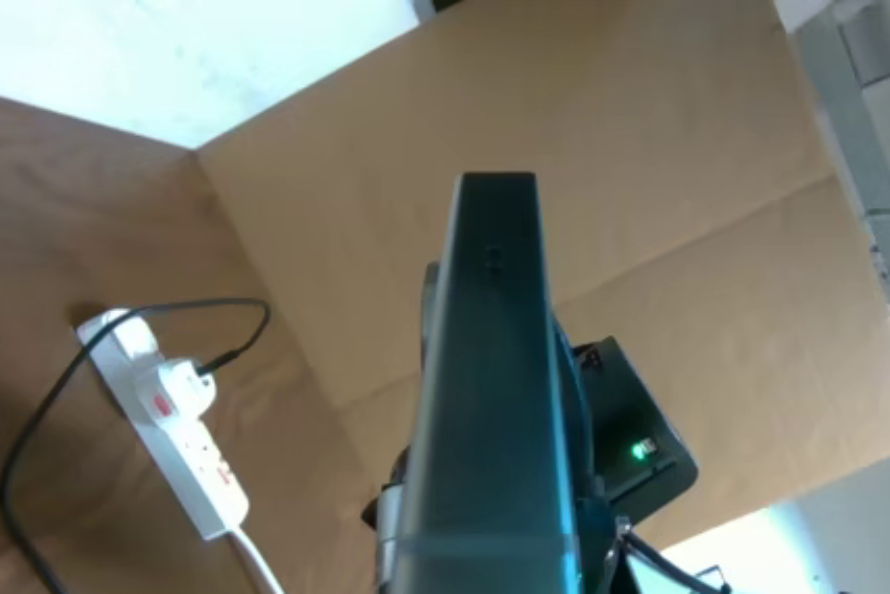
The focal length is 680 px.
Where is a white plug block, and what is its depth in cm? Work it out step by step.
Location: (134, 367)
Edges: (123, 322), (242, 515)
Apparent size = √((242 - 123)² + (515 - 322)²) = 227 px
True size ≈ 19.0 cm
Distance from the camera = focal length · true size / apparent size = 680 · 19.0 / 227 = 56.9 cm
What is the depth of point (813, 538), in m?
3.55
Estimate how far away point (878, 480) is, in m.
3.49
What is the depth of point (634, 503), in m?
0.27
